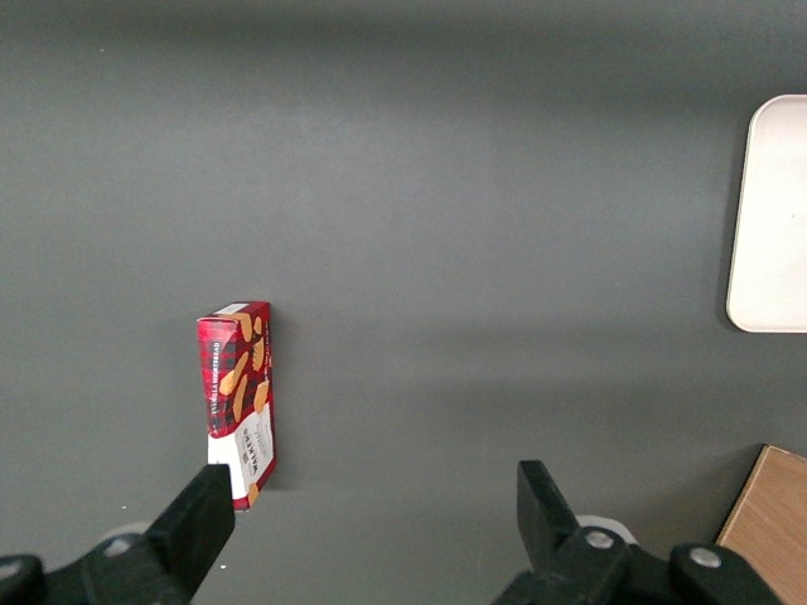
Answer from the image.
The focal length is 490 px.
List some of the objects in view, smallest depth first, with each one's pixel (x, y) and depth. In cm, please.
- red cookie box: [233, 340]; 45.9 cm
- brown wooden box: [767, 524]; 53.9 cm
- white tray: [767, 291]; 55.1 cm

